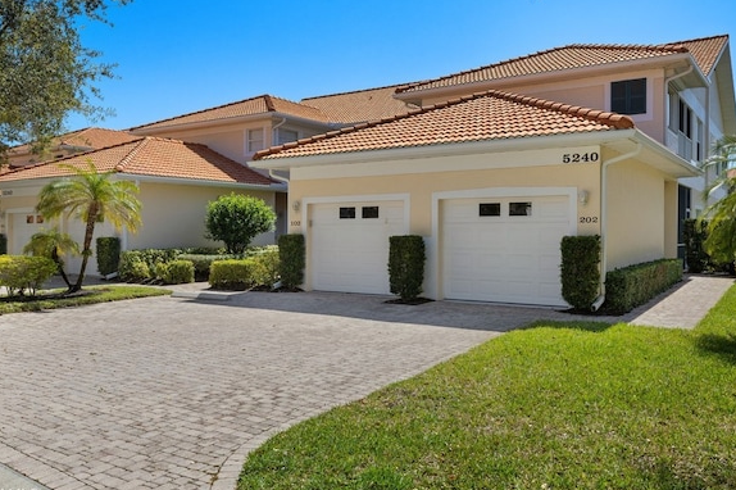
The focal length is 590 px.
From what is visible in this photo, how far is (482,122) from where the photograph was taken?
530 inches

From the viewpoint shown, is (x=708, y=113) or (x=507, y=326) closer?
(x=507, y=326)

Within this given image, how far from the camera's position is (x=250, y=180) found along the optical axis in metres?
23.9

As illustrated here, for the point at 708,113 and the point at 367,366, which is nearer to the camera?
the point at 367,366

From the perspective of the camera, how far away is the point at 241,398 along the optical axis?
6.27 m

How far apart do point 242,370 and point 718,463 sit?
5.20m

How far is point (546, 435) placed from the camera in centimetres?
492

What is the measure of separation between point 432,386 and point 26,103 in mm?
9357

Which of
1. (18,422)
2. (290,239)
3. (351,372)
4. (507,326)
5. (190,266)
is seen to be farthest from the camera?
(190,266)

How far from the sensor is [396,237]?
1349 centimetres

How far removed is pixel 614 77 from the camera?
17534 millimetres

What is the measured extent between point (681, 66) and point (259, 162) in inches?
471

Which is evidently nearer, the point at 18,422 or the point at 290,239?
the point at 18,422

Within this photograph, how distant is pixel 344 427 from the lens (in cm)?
515

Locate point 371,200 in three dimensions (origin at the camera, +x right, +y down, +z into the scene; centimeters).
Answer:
(8, -108, 1446)

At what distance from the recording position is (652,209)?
661 inches

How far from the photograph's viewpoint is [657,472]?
4.23m

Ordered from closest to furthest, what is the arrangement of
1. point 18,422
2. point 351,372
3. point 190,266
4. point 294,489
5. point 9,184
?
point 294,489 < point 18,422 < point 351,372 < point 190,266 < point 9,184

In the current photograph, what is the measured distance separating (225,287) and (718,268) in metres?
16.5

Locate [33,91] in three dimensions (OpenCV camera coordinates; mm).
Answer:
(-6207, -2847, 10904)

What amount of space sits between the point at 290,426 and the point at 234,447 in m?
0.60

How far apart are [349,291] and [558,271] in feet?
17.5

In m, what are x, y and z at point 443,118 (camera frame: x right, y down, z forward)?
(1.87, -3.15, 14.77)
